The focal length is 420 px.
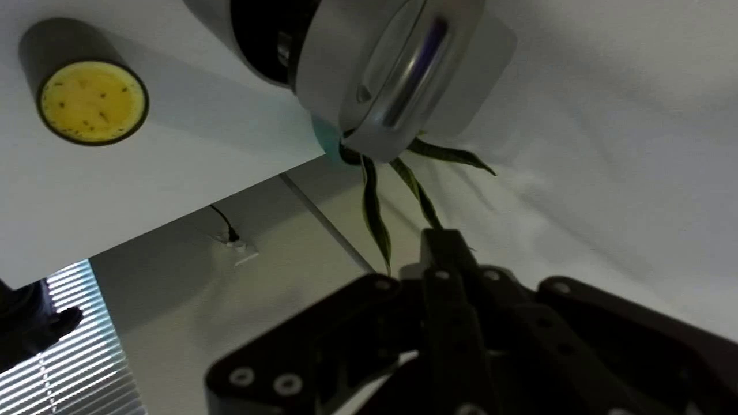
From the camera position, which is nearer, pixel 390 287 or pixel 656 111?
pixel 390 287

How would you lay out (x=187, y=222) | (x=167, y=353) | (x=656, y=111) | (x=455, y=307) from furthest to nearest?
(x=187, y=222), (x=167, y=353), (x=656, y=111), (x=455, y=307)

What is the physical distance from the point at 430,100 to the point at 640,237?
2.136 feet

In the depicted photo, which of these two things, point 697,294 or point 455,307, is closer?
point 455,307

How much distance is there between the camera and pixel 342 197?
4.193 feet

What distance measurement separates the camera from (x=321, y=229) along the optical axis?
3.946 ft

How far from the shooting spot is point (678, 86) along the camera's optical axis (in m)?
0.561

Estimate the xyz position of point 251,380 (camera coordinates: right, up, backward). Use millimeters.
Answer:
(-23, -34, -84)

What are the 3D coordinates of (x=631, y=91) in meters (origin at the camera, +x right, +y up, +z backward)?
(0.378, 0.169, -0.610)

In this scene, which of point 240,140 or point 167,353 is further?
point 167,353

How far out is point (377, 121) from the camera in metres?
0.217

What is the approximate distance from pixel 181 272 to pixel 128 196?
1.731 feet

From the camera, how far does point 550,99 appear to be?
715 millimetres

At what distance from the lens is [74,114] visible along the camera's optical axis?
0.390 metres

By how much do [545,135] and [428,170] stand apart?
1.188 ft

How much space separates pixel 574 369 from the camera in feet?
0.263

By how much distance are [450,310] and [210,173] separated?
0.621m

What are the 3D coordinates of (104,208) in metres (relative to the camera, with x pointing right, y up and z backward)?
(-0.364, -0.001, -0.582)

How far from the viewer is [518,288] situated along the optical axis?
0.123 metres

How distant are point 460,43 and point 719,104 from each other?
1.724 ft

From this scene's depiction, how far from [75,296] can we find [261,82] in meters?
0.816

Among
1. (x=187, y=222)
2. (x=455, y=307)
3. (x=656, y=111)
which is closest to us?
(x=455, y=307)

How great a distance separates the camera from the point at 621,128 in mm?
645
